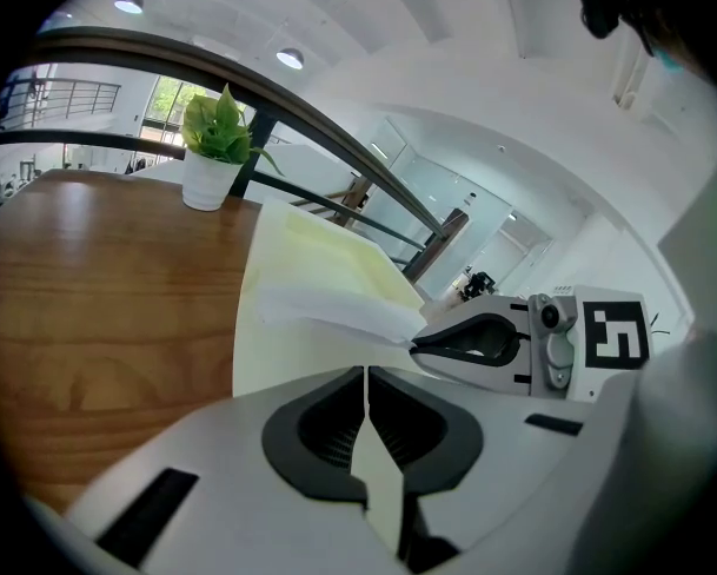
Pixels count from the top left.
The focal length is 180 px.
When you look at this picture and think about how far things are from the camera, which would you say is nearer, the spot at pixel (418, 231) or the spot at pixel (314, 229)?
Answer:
spot at pixel (314, 229)
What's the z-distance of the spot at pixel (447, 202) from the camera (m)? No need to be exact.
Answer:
3.2
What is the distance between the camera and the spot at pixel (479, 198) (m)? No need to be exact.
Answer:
2.8
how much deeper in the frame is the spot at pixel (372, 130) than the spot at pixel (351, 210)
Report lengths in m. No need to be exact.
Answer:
1.9
